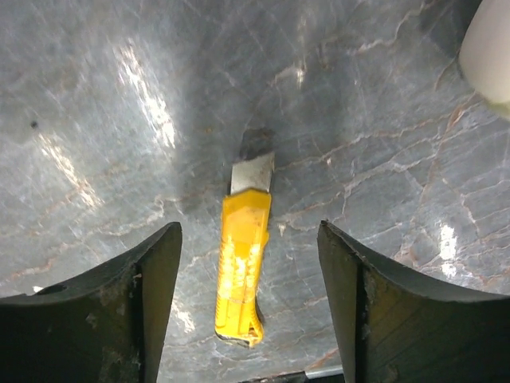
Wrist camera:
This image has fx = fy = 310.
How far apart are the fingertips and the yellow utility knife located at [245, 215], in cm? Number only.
0.9
